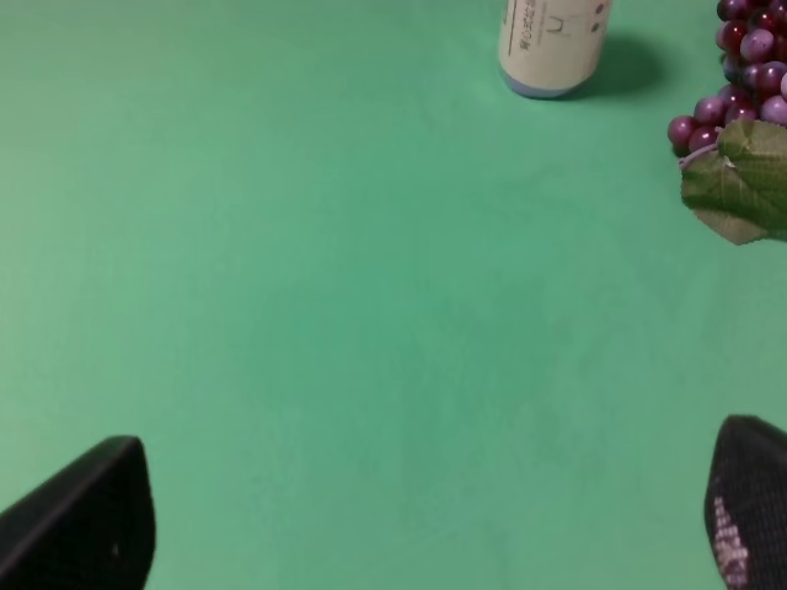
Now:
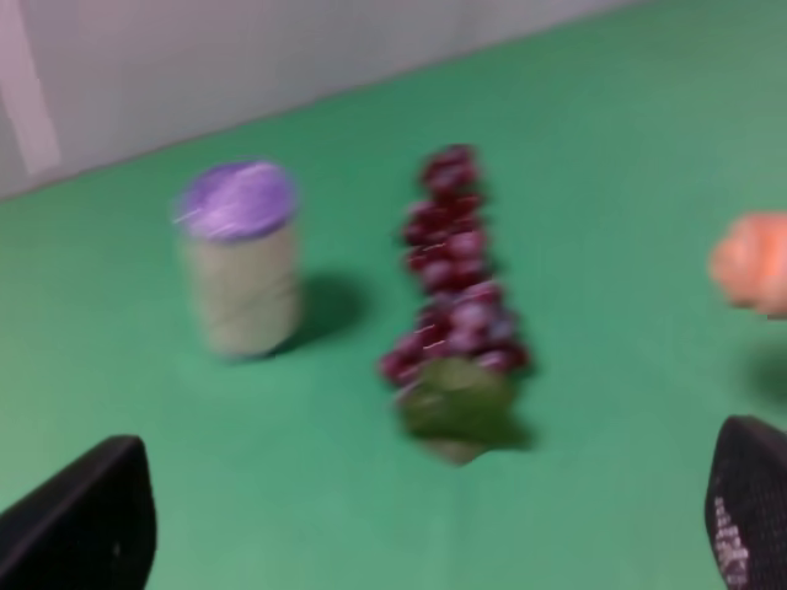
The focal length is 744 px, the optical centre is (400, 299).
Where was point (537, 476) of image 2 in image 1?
[751, 275]
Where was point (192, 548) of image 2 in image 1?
[404, 271]
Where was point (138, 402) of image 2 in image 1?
[369, 145]
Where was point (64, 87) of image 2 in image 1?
out of view
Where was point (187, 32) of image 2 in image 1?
out of view
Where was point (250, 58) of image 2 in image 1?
out of view
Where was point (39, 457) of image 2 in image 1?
[282, 175]
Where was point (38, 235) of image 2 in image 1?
out of view
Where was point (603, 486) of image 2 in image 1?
out of view
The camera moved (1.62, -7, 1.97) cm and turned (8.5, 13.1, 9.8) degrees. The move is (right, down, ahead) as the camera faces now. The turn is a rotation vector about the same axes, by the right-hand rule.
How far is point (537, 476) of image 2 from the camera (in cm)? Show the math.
Same point in image 1: (751, 275)
Lens distortion: small
Corrected for the turn = (751, 275) rotated by (-8.5, -13.1, -9.8) degrees = (562, 342)
Shift in y = 342 − 476 = -134 px
Pixels from centre = 342 − 299 = 43 px
Depth = (focal length × move down − pixels from centre × move ahead) ÷ shift = (744 × (-7) − 43 × 1.97) ÷ (-134) = (-5208 − 84.71) ÷ (-134) = -5292.71 ÷ (-134) = 39.5 cm
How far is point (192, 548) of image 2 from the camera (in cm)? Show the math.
Same point in image 1: (404, 271)
Lens distortion: small
Corrected for the turn = (404, 271) rotated by (-8.5, -13.1, -9.8) degrees = (236, 397)
Shift in y = 397 − 548 = -151 px
Pixels from centre = 397 − 299 = 98 px
Depth = (focal length × move down − pixels from centre × move ahead) ÷ shift = (744 × (-7) − 98 × 1.97) ÷ (-151) = (-5208 − 193.06) ÷ (-151) = -5401.06 ÷ (-151) = 35.8 cm
